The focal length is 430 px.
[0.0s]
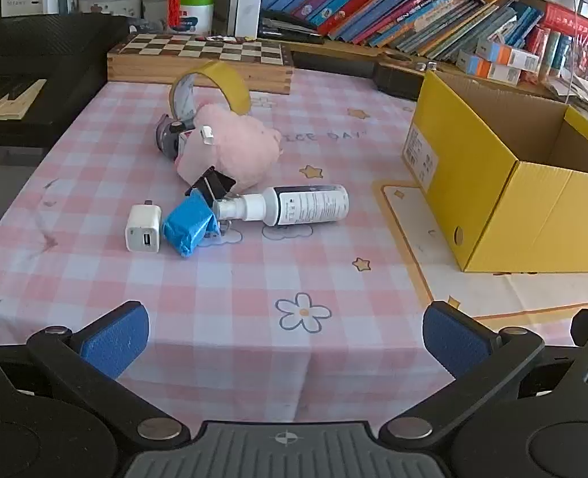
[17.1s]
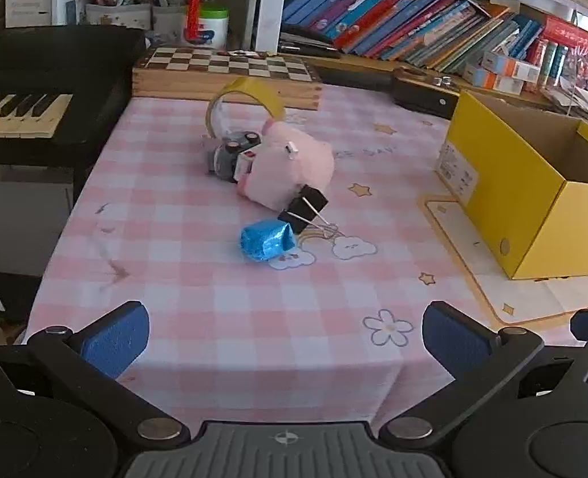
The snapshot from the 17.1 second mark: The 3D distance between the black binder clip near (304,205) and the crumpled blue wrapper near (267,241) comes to 59 mm.
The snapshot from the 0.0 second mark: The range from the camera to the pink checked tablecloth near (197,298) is 304 mm.
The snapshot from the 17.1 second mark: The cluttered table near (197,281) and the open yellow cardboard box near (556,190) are 318 mm apart.
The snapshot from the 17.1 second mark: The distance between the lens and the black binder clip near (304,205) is 381 mm.
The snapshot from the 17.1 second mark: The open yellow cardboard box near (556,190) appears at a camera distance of 325 mm.
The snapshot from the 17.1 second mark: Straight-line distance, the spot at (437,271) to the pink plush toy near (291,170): 166 mm.
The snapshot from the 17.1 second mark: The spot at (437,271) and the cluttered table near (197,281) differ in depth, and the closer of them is the cluttered table near (197,281).
